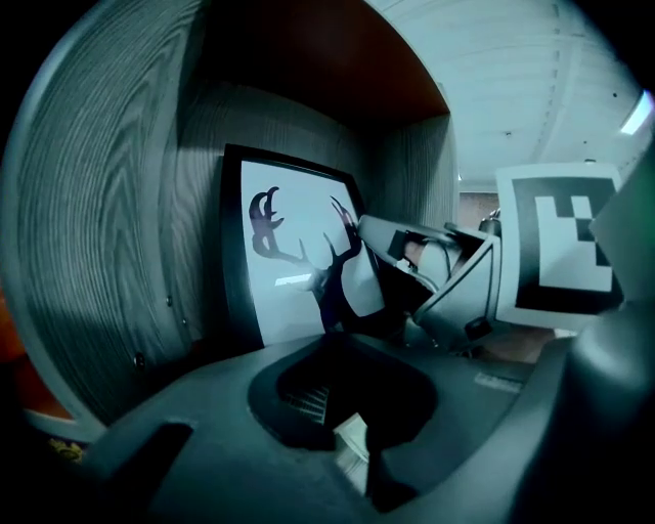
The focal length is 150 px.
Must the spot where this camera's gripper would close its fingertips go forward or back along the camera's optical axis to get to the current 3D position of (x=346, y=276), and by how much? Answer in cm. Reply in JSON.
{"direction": "forward", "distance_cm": 3.0}

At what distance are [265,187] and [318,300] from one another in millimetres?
100

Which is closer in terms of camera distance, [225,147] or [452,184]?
[225,147]

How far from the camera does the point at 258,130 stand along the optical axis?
0.12 metres

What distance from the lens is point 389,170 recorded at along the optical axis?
19.5 cm

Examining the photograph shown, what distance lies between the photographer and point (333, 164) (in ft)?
0.60

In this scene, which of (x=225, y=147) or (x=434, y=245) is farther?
(x=225, y=147)

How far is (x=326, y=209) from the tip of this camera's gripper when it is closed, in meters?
0.11

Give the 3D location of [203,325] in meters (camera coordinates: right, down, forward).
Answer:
(-0.126, 0.066, 0.119)

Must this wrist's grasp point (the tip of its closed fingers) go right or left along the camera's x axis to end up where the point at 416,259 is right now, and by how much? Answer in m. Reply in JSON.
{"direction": "right", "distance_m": 0.046}

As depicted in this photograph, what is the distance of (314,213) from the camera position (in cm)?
13.7

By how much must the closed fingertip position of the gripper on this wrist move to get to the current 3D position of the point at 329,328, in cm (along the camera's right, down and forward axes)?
(-1.0, 0.1, 0.6)

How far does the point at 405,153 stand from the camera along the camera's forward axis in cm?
17.1

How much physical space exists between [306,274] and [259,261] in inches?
1.44

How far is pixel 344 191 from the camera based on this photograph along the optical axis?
0.550ft

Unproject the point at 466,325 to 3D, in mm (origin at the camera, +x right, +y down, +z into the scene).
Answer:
(57, 28, 50)

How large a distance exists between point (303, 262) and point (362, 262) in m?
0.07

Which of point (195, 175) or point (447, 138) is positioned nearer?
point (195, 175)

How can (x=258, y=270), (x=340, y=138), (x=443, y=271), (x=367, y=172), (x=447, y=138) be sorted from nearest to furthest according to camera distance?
(x=443, y=271) < (x=258, y=270) < (x=447, y=138) < (x=340, y=138) < (x=367, y=172)

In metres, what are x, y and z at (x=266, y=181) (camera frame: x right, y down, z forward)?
(-0.054, -0.065, 0.115)

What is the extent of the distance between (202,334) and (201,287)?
0.05 meters

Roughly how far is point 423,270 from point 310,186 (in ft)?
0.40

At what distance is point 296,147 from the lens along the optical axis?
0.491 feet

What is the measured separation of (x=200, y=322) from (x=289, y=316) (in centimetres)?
10.2

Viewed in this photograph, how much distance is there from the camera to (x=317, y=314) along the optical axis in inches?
4.48

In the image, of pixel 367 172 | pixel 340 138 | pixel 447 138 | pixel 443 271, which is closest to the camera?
pixel 443 271

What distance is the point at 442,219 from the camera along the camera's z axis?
150 millimetres
